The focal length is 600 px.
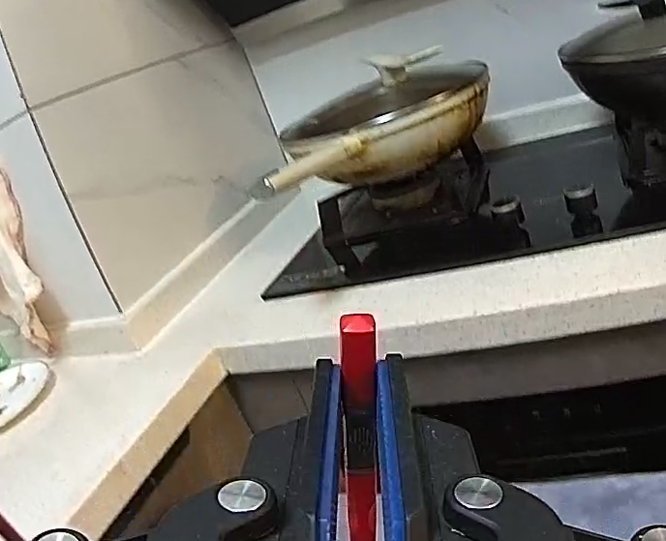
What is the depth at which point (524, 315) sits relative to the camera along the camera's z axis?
22.29 inches

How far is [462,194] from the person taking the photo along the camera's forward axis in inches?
32.98

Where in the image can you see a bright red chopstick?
(360, 510)

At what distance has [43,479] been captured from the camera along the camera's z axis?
0.571 meters

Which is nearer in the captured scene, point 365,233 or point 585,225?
point 585,225

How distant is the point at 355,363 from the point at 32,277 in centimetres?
77.4

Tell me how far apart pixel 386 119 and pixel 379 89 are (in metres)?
0.119

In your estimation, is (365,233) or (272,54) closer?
(365,233)

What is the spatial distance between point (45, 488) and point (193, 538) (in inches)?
23.64

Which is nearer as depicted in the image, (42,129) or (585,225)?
(585,225)

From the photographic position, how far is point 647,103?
0.627m

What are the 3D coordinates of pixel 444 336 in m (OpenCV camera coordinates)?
(0.114, 0.068, 0.608)

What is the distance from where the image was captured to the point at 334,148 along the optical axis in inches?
28.89

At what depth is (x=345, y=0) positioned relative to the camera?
39.30 inches

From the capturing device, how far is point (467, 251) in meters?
0.708

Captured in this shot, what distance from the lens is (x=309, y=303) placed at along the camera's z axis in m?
0.752

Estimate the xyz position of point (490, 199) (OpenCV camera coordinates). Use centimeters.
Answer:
(22.3, -9.9, 83.0)

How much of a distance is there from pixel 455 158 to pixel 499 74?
0.235m
